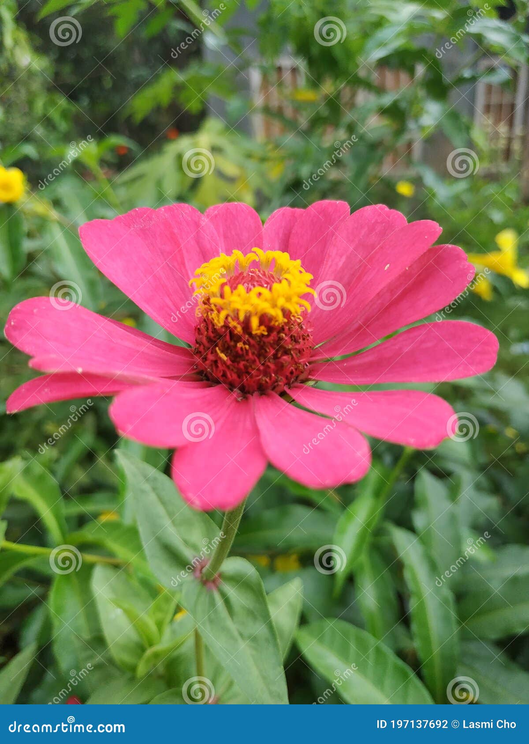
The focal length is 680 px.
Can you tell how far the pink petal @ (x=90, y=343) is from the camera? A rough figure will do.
The camera is 9 cm from the pink petal @ (x=90, y=343).
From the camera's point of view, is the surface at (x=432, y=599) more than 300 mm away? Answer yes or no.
no
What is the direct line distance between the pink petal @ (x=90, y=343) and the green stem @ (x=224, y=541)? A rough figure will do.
3 cm or so.
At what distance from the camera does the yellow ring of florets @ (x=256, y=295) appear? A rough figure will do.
About 10 cm from the camera.
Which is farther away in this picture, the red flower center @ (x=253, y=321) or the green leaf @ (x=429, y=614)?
the green leaf
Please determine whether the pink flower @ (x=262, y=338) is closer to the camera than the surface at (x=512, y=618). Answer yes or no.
yes
